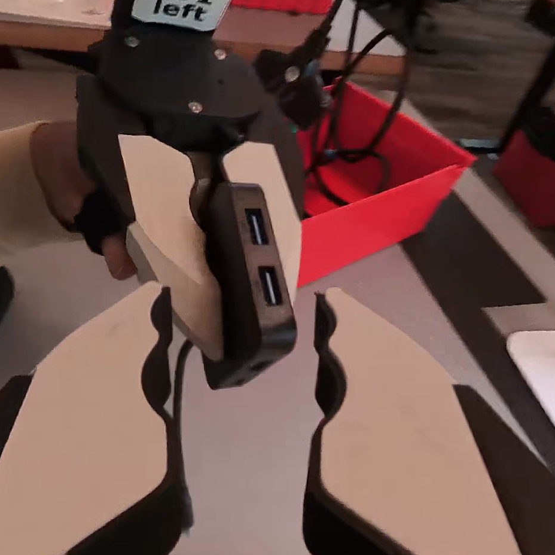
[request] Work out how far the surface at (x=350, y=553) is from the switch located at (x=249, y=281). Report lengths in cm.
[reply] 9 cm
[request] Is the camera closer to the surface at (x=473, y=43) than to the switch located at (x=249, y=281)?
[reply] No
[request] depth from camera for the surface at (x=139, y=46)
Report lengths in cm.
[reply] 21 cm
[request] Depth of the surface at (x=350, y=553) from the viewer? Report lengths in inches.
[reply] 3 in
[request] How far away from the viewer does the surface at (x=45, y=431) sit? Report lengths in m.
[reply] 0.08 m
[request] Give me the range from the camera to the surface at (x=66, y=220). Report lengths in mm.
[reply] 277 mm
